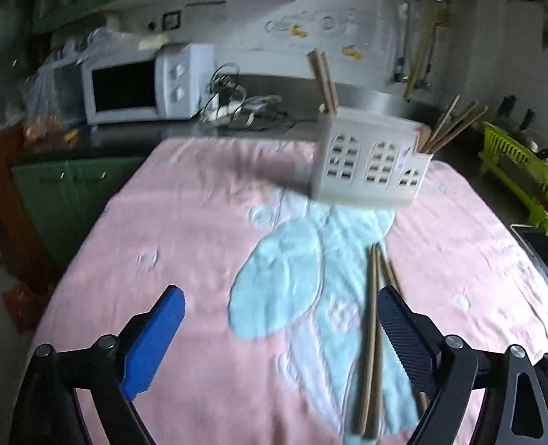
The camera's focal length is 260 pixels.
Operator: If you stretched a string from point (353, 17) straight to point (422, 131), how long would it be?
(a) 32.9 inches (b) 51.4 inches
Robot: (a)
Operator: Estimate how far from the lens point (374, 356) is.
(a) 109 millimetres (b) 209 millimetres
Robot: (b)
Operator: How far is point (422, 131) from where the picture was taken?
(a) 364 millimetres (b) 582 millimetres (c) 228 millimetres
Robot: (a)
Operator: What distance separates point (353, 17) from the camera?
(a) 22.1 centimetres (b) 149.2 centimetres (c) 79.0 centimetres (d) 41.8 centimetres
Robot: (c)
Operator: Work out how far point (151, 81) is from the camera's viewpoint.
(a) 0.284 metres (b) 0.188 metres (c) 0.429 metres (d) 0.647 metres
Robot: (d)
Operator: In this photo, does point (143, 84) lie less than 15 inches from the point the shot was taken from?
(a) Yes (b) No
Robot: (b)
